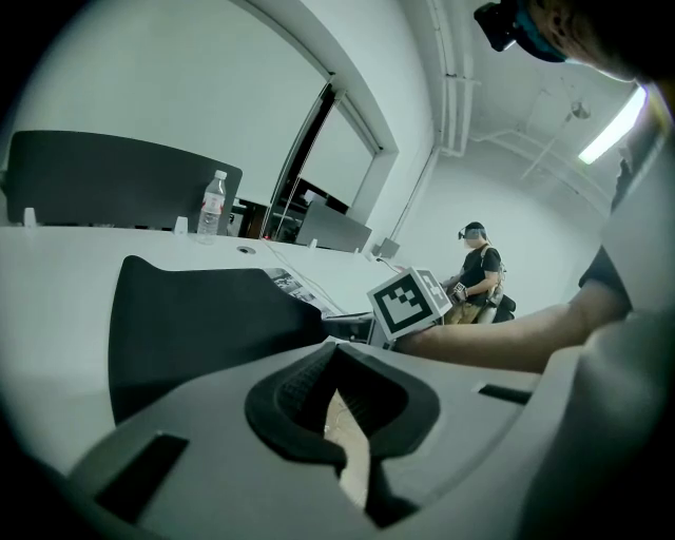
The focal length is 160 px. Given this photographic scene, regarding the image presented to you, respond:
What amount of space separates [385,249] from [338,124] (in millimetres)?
1484

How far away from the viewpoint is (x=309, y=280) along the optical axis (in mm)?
526

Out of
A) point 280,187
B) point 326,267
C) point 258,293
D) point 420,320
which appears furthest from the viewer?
point 280,187

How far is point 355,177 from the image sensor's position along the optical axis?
1.306 meters

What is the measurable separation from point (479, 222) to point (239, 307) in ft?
10.184

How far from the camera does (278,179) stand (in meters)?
0.753

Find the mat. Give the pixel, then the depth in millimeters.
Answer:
(201, 317), 203 millimeters

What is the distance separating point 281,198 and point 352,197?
2.531 feet

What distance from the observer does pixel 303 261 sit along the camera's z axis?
0.666 meters

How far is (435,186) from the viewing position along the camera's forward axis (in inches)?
90.14

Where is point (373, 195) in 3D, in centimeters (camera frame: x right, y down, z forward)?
(34.1, -66.9, 138.2)

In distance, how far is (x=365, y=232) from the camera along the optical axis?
52.17 inches

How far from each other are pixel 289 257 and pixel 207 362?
0.507 metres

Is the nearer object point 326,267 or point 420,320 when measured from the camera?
point 420,320

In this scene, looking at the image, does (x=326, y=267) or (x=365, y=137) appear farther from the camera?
(x=365, y=137)

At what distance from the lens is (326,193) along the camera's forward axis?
1.171 meters

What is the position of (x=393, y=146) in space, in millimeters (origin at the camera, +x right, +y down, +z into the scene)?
(506, -1087, 1175)

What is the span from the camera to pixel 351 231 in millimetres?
1162
